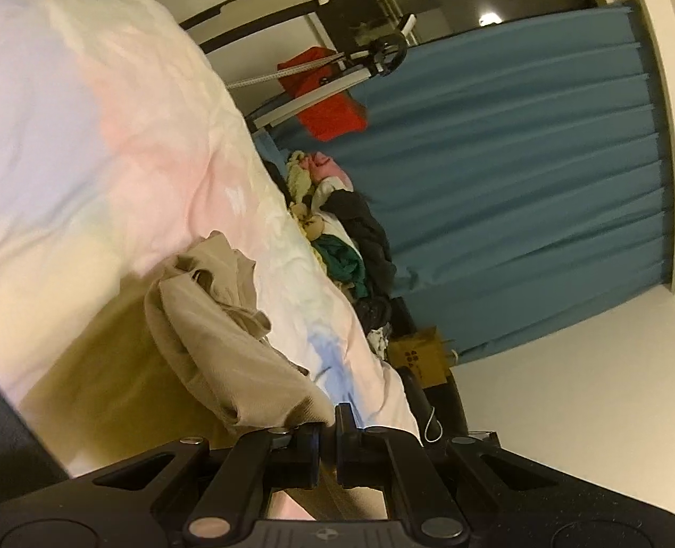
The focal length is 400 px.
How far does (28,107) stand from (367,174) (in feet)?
5.147

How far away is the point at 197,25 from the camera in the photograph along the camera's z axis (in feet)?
3.808

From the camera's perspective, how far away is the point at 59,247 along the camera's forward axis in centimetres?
25.1

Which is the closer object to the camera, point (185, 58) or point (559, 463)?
point (185, 58)

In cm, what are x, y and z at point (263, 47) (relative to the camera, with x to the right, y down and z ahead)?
(-30.7, -98.5, 147.9)

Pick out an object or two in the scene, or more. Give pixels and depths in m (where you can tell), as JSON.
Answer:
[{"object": "bed", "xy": [32, 123], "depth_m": 0.234}, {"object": "tan garment", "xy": [239, 362]}]

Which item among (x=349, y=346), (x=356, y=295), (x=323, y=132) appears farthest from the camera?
(x=356, y=295)

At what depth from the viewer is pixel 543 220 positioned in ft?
5.750

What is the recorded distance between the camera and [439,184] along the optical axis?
1731 mm

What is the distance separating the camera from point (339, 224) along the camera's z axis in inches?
56.22

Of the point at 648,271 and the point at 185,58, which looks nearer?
the point at 185,58

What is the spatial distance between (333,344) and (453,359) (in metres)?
1.627

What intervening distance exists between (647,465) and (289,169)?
6.549 feet

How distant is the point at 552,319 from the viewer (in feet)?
6.578

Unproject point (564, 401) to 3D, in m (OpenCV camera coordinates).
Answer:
(1.150, 0.612, 1.676)

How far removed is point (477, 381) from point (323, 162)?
1435 millimetres

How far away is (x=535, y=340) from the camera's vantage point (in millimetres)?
2054

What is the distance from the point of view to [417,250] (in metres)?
1.858
